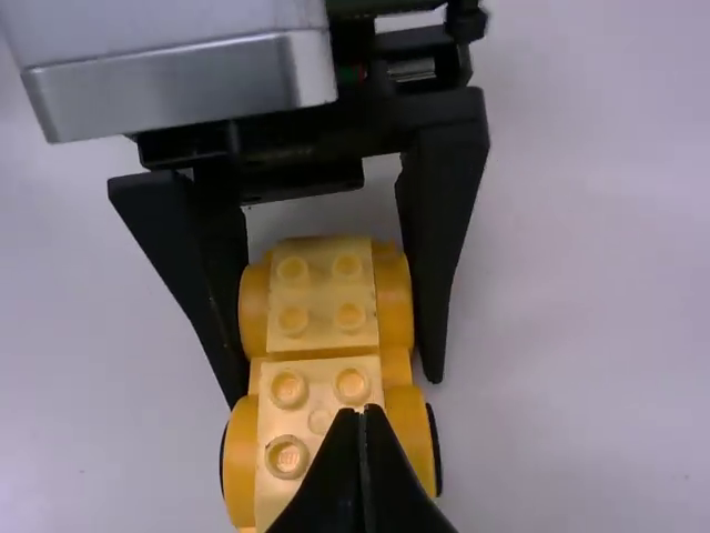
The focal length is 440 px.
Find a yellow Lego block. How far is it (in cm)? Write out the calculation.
Pixel: (322, 282)
Endpoints: (268, 296), (375, 292)
Span in pixels = sqrt((375 - 268)**2 + (296 - 292)**2) = 107 px
True span ~ 3.0 cm
Distance from the camera = focal length * true span / span in pixels = 440 * 3.0 / 107 = 12.3 cm
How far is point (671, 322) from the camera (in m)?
0.154
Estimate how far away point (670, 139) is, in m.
0.198
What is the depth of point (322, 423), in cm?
11.0
